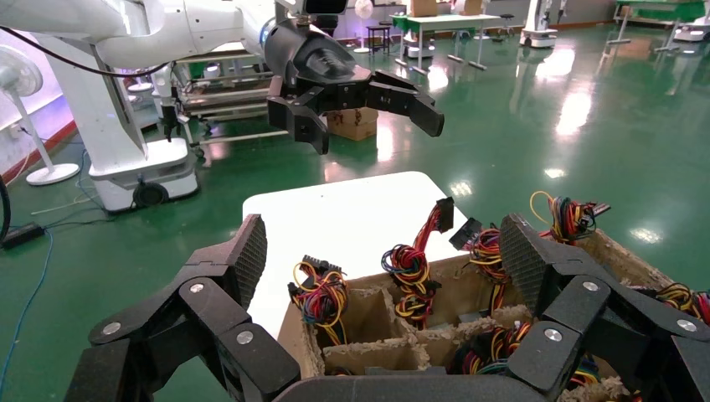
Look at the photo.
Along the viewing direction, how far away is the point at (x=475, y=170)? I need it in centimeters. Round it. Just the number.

232

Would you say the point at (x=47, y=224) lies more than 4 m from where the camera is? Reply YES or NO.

NO

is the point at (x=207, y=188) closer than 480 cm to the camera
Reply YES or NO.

YES

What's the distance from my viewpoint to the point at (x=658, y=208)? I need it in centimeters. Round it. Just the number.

193

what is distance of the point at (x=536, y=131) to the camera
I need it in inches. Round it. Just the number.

110

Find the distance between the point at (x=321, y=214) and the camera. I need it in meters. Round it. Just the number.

0.96

